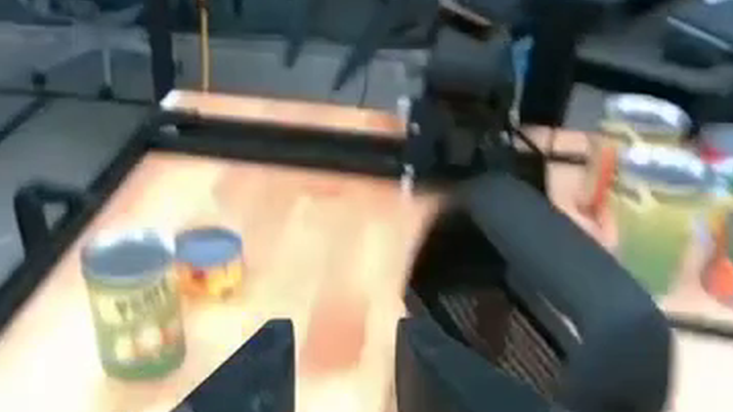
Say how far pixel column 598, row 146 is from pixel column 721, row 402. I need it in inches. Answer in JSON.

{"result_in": 9.3}

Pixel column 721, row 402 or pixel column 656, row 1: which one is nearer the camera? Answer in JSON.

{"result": "pixel column 721, row 402"}

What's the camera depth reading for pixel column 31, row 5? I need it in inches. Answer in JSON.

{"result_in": 107.2}

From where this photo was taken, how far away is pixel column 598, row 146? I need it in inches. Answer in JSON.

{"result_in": 23.9}

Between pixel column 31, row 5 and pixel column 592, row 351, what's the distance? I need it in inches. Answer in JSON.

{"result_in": 120.9}

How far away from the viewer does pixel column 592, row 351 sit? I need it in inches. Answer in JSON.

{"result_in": 8.5}

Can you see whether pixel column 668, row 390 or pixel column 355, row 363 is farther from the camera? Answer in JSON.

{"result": "pixel column 355, row 363"}

